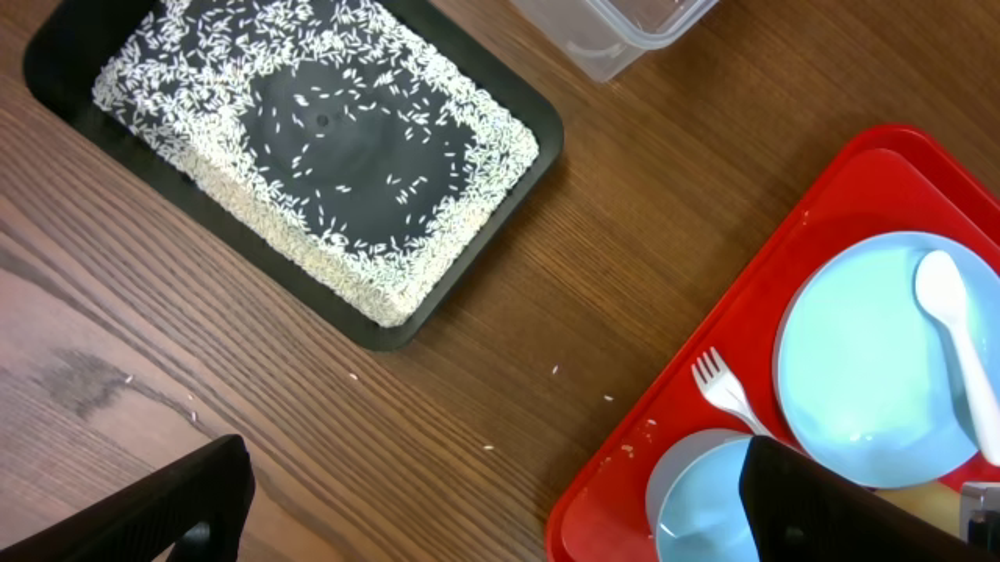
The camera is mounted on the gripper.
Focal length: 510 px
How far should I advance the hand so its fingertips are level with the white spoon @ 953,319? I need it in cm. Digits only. 24.5
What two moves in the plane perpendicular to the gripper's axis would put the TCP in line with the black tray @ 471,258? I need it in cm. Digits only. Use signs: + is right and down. [-1.9, 6.1]
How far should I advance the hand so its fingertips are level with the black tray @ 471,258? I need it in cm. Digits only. 23.6
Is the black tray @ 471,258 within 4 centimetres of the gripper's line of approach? no
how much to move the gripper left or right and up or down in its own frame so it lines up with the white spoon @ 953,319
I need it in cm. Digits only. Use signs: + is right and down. [32.8, 11.2]
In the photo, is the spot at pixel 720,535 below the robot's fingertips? yes
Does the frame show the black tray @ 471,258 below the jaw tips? no
